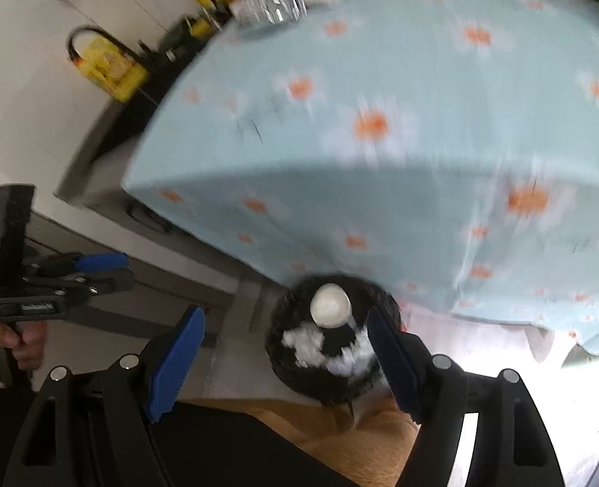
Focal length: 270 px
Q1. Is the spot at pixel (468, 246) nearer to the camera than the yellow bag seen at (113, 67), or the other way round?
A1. spot at pixel (468, 246)

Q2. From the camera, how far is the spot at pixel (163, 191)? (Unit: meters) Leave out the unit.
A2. 0.247

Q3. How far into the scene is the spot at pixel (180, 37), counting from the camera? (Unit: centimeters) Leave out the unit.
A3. 47.6

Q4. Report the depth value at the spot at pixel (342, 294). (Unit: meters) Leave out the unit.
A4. 0.488

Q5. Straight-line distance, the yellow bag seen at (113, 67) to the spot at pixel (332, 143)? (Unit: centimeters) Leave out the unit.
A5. 80.4

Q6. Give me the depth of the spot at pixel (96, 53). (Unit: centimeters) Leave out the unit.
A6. 44.4

